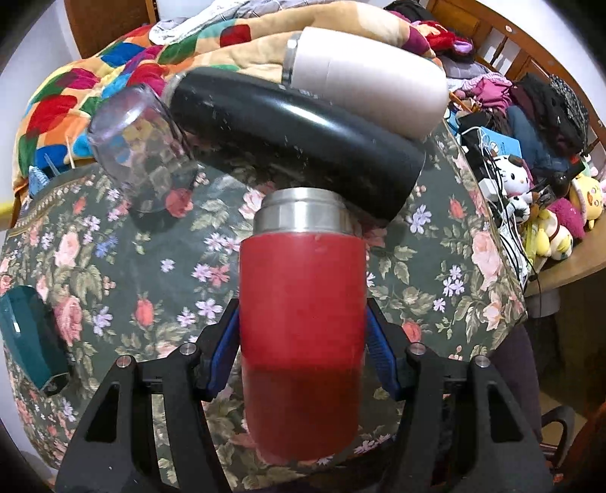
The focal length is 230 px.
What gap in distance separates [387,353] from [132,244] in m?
0.187

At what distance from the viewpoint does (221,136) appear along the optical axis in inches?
5.81

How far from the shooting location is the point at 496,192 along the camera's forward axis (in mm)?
370

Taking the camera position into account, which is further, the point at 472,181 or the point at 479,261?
the point at 472,181

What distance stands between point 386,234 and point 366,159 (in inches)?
2.71

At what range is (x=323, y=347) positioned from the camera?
79mm

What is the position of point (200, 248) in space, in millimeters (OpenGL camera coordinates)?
(-73, -3, -154)

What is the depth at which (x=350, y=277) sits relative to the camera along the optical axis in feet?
0.285

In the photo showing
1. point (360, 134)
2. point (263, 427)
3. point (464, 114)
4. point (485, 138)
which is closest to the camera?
point (263, 427)

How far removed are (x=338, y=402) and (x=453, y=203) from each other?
197 millimetres

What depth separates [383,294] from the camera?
0.155 meters

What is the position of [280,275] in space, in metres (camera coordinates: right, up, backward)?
(-0.008, -0.011, -0.082)

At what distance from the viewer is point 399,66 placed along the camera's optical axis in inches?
5.18

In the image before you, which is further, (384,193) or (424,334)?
(424,334)

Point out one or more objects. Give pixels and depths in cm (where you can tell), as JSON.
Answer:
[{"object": "red cup", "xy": [303, 322], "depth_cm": 7.9}, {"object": "clear glass", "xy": [144, 159]}, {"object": "black flask", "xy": [299, 144], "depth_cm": 12.8}, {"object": "white flask", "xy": [364, 80], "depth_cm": 14.0}, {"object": "teal cup", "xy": [30, 338]}]

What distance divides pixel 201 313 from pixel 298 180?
0.111m

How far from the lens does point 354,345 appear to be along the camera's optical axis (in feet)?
0.281

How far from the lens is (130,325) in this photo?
131 mm
